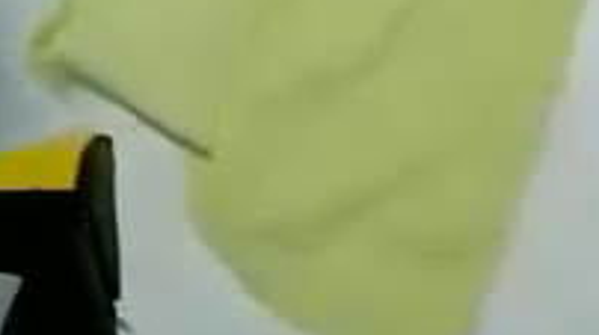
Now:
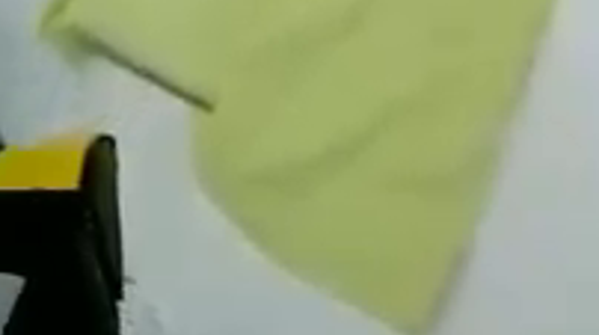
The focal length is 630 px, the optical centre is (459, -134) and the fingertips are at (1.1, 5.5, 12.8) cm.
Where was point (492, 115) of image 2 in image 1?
[503, 180]
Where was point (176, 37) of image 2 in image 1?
[169, 76]
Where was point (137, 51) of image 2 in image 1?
[128, 89]
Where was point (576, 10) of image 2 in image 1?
[590, 69]
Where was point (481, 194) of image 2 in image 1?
[491, 262]
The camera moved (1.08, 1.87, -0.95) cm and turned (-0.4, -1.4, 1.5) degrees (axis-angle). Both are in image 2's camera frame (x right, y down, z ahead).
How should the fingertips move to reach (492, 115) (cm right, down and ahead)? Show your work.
In image 1: (503, 180)
Lens distortion: too large to triangulate
Depth by eye ≈ 20.6 cm
Right of the camera ≈ 1.1 cm
Down from the camera ≈ 8.6 cm
Offset = (right, down, depth) - fingertips = (1.1, 8.6, 20.6) - (1.1, 5.5, 12.8) = (0.0, 3.1, 7.8) cm
Between the fingers? no
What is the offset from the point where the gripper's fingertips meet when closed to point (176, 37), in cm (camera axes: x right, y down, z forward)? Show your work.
In image 1: (169, 76)
Lens distortion: too large to triangulate
Depth by eye ≈ 29.5 cm
Right of the camera ≈ -14.7 cm
Down from the camera ≈ 8.9 cm
Offset = (right, down, depth) - fingertips = (-14.7, 8.9, 29.5) - (1.1, 5.5, 12.8) = (-15.8, 3.4, 16.7) cm
Between the fingers? no
